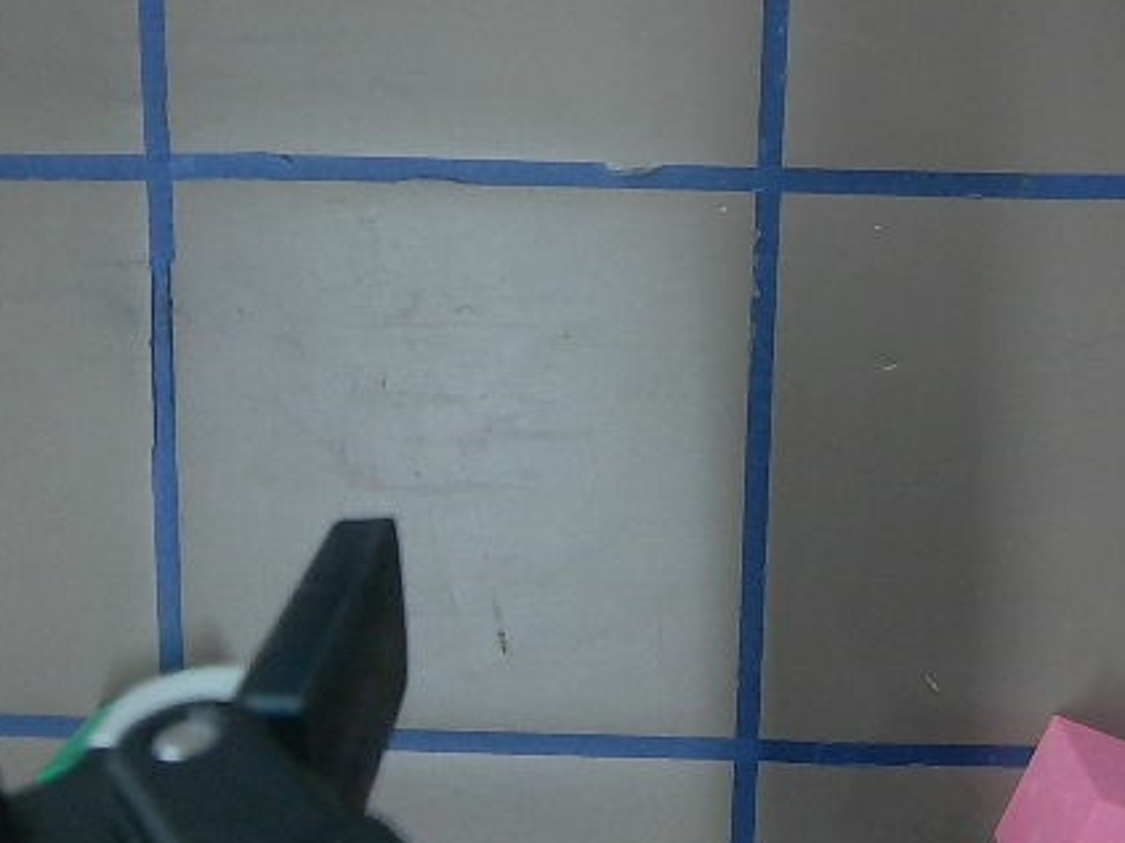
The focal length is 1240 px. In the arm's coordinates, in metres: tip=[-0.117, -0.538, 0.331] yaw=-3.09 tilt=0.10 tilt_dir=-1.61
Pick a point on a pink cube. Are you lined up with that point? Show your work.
Pink cube: at (1102, 809)
Going straight down, the gripper lands at: (726, 246)
Gap right in the picture ≈ 0.132 m
Gap up in the picture ≈ -0.200 m
Picture right, in the arm's axes = (cos(yaw), sin(yaw)) = (cos(-3.09), sin(-3.09)) = (-0.999, -0.052)
Picture up, in the arm's axes = (-sin(yaw), cos(yaw)) = (0.052, -0.999)
Move = gap right × picture right + gap up × picture up = 0.132 × (-0.999, -0.052) + (-0.200) × (0.052, -0.999) = (-0.142, 0.193) m
Target = tip + move = (-0.117, -0.538) + (-0.142, 0.193) = (-0.259, -0.345) m
Length of the move = √((-0.142)² + 0.193²) = 0.240 m
Lined up (within 0.02 m)? 0.240 ≥ 0.02, so no
